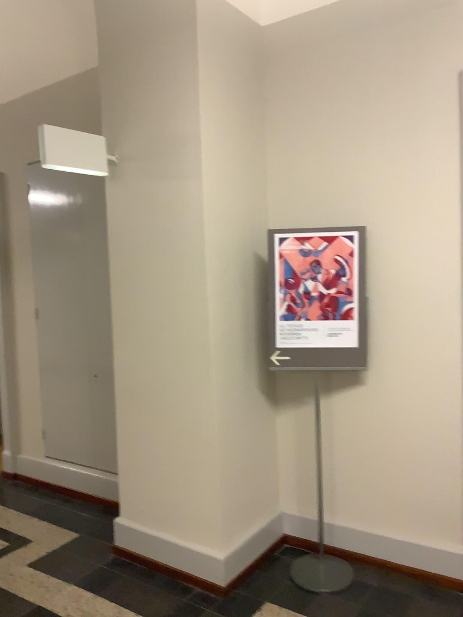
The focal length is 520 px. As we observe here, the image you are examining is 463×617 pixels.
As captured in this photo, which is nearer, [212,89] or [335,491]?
[212,89]

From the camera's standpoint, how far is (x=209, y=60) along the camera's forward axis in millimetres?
2510

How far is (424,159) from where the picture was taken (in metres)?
2.52

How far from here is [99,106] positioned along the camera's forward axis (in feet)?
11.4

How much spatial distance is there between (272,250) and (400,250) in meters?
0.65

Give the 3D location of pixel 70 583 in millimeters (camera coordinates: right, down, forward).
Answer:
(-843, 1480, 2707)

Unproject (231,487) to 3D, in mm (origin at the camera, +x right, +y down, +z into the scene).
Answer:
(5, 950, 2643)

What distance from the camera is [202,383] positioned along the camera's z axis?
2578 mm

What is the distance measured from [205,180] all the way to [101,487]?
2.41 metres

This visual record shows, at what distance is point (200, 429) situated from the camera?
2.62m

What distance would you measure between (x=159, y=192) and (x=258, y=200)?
22.4 inches

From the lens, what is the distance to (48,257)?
3975 millimetres

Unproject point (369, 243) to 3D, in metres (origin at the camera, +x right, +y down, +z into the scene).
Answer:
(0.71, -0.30, 2.66)

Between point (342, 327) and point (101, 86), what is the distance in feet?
7.01

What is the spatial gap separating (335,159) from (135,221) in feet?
3.71

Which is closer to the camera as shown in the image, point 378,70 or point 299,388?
point 378,70

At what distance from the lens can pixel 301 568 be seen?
2746 millimetres

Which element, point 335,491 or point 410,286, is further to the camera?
point 335,491

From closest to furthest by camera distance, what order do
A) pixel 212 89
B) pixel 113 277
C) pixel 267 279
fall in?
pixel 212 89, pixel 267 279, pixel 113 277

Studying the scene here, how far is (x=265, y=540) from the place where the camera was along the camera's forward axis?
286 centimetres

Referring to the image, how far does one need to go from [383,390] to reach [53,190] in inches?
109

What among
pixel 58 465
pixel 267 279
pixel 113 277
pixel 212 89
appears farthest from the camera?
pixel 58 465

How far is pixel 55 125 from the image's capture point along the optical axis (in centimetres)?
383
